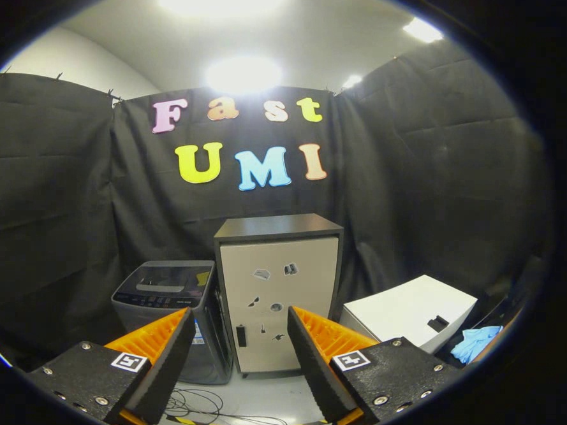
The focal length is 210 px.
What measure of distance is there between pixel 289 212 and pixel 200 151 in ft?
2.491

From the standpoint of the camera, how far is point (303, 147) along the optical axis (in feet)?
4.624

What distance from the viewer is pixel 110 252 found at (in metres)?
0.927

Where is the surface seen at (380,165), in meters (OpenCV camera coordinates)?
(0.618, -0.334, 1.185)

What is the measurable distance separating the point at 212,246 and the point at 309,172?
34.25 inches

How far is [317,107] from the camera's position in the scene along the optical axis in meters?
1.446

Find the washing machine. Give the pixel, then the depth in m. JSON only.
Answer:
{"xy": [164, 304], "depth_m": 0.553}

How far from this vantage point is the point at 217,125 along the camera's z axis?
1.293 meters

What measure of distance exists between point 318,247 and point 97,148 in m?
1.425

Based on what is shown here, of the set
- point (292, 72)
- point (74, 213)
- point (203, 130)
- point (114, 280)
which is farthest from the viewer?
point (292, 72)

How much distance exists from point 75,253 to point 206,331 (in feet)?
2.841

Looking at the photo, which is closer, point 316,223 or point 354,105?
point 316,223

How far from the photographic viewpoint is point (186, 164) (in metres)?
1.242

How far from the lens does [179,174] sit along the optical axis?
1.228m

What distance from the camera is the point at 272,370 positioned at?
809mm

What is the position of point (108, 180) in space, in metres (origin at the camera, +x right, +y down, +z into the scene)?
(-1.094, -0.266, 0.977)

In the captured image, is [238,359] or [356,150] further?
[356,150]

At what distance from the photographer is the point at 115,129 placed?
97.7 cm
